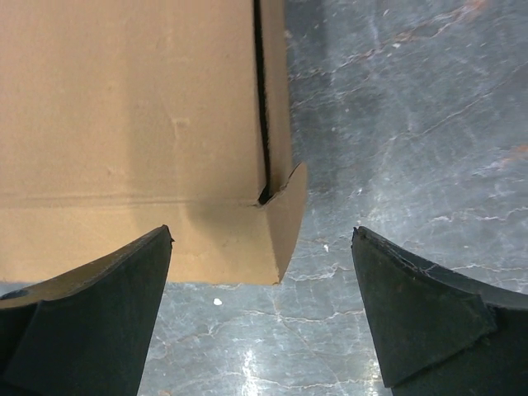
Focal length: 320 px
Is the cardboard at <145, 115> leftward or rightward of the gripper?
left
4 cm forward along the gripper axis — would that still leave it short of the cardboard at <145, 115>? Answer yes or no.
yes
